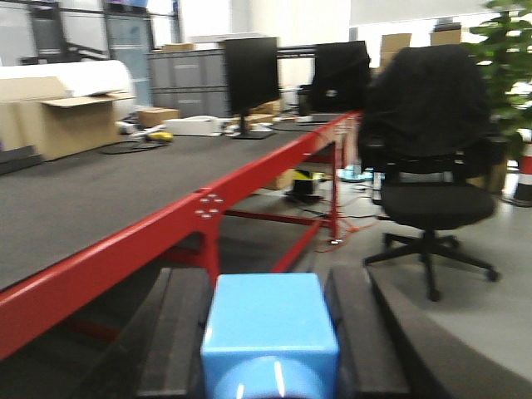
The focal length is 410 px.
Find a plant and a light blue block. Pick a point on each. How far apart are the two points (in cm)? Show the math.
Plant: pixel (503, 56), depth ≈ 261.9 cm
Light blue block: pixel (270, 347), depth ≈ 8.4 cm
Gap across the image ≈ 172.0 cm
Depth gap = 261.9 - 8.4 = 253.5 cm
Distance = sqrt(gap across the image^2 + depth gap^2) = sqrt(172.0^2 + 253.5^2) = 306.3 cm
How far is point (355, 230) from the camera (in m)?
2.58
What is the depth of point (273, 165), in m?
1.60
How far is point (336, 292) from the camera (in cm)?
9.9
